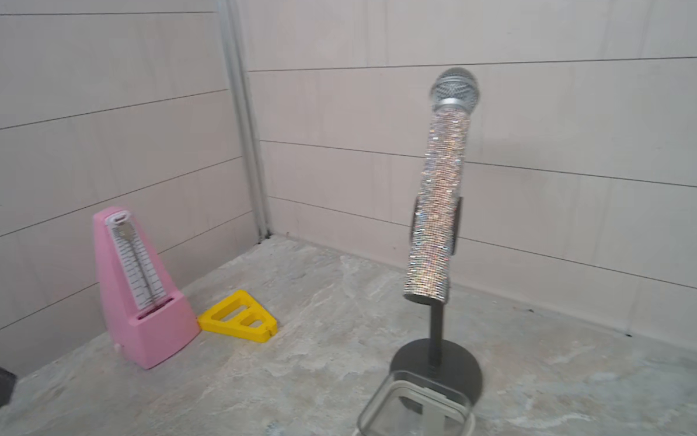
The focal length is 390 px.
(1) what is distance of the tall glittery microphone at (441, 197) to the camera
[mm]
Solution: About 370 millimetres
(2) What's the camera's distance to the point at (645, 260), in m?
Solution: About 0.501 metres
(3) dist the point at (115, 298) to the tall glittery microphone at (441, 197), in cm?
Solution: About 46.7 centimetres
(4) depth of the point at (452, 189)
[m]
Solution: About 0.369 metres
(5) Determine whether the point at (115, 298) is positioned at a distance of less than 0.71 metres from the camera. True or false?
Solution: True
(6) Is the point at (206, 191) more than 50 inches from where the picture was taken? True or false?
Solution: False
